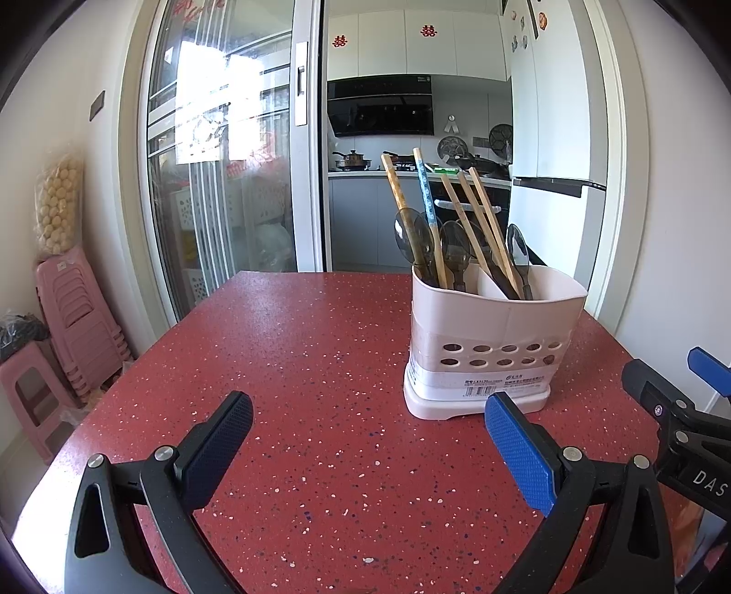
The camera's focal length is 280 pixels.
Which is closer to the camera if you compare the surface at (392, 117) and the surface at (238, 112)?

The surface at (238, 112)

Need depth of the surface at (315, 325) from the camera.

16.0in

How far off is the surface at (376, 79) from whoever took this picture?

62.9in

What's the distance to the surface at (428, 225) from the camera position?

9.4in

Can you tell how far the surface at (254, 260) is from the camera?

30.4in

